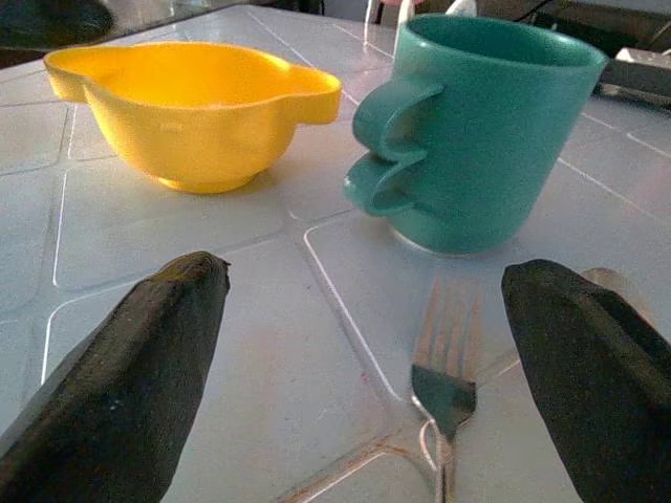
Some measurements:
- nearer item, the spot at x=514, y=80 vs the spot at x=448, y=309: spot at x=514, y=80
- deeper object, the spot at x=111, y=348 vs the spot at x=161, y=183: spot at x=161, y=183
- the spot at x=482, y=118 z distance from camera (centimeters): 15.4
